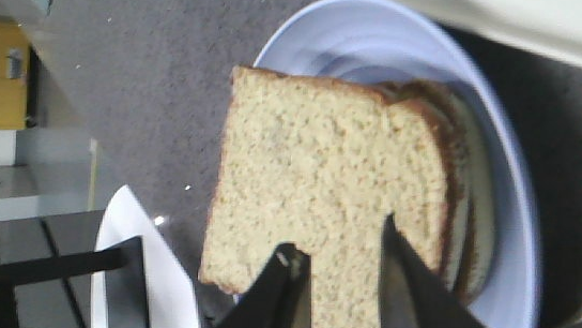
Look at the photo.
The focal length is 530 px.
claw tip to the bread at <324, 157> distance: 0.11 m
